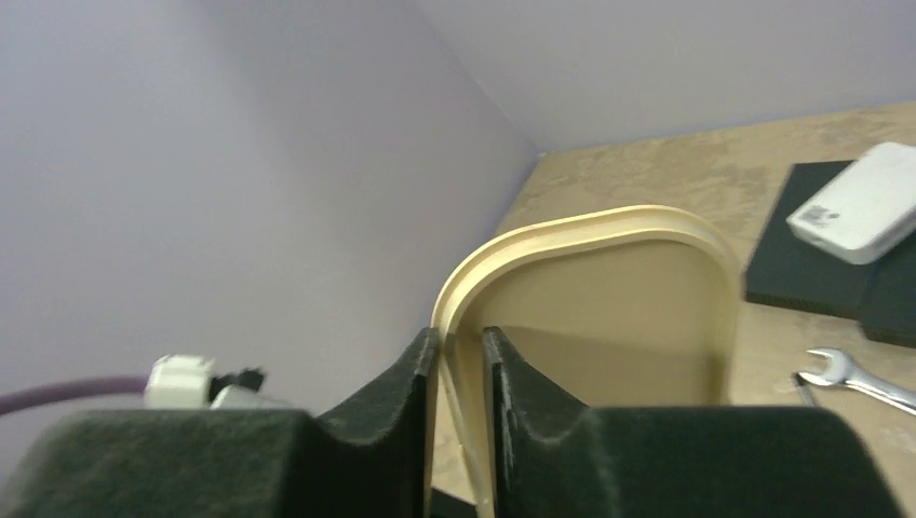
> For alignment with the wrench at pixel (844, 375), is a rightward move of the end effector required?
yes
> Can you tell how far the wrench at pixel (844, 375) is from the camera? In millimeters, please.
366 mm
